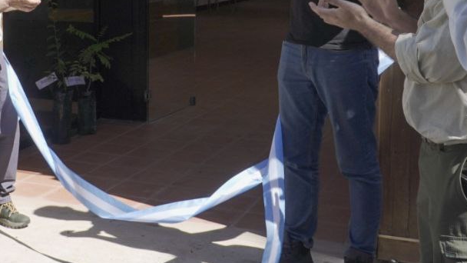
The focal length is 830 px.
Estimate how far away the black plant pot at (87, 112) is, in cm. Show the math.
Edges: (86, 91), (87, 135)
True span ≈ 37.0 cm
Span in pixels = √((87 − 86)² + (135 − 91)²) = 44 px
Depth = focal length × true span / span in pixels = 830 × 37.0 / 44 = 698.0 cm
